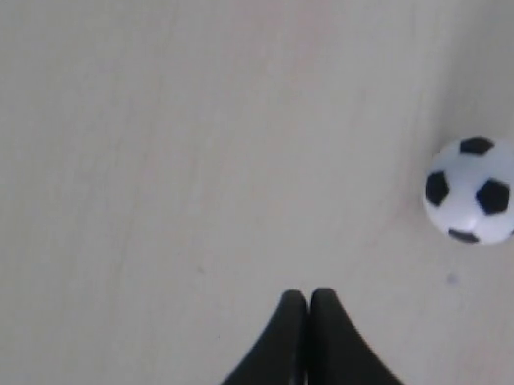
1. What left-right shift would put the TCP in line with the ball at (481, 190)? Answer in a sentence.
To line the gripper up with the ball at (481, 190), it needs to move 5.1 centimetres right.
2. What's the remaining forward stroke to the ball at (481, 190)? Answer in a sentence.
Only counting the approach direction, the ball at (481, 190) is forward of the fingertip plane by 3.6 centimetres.
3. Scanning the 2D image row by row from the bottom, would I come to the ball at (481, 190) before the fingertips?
No.
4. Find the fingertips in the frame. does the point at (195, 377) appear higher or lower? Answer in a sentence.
In the frame, the point at (195, 377) appears lower than the fingertips.
